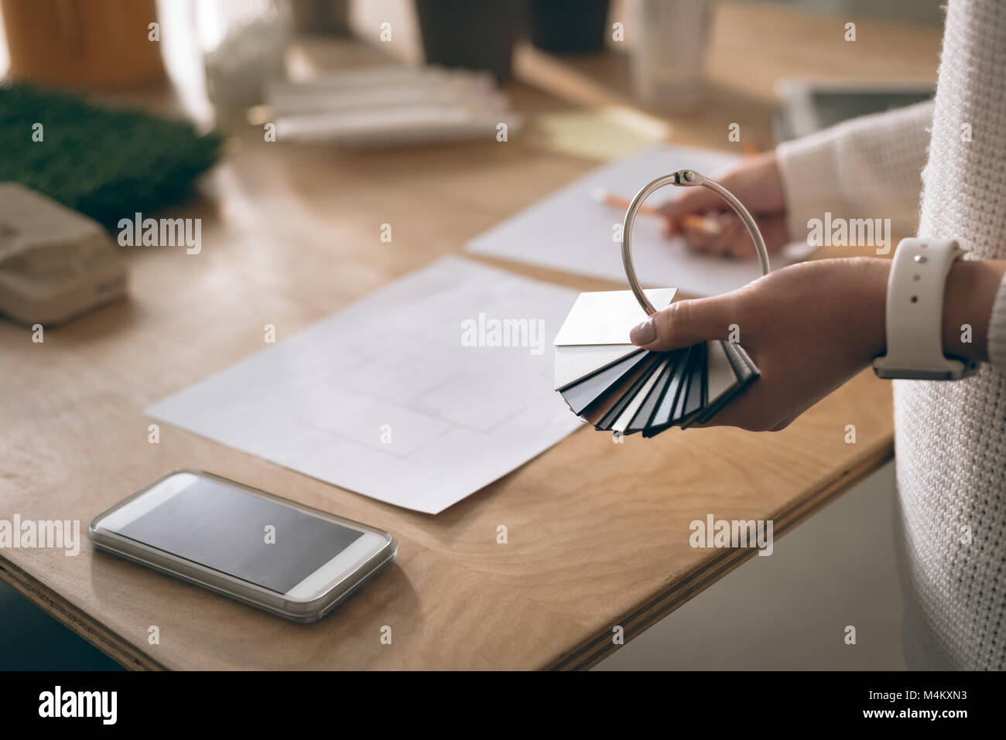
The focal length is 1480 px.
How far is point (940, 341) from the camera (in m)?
0.75
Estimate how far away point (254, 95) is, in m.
1.40
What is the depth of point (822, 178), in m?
1.06
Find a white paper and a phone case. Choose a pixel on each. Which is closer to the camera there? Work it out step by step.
White paper: pixel (398, 390), depth: about 94.5 cm
Phone case: pixel (235, 583), depth: about 78.0 cm
Comparison: 78.0 < 94.5
Answer: phone case
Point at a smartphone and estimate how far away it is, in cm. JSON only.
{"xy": [244, 543], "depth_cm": 80.4}
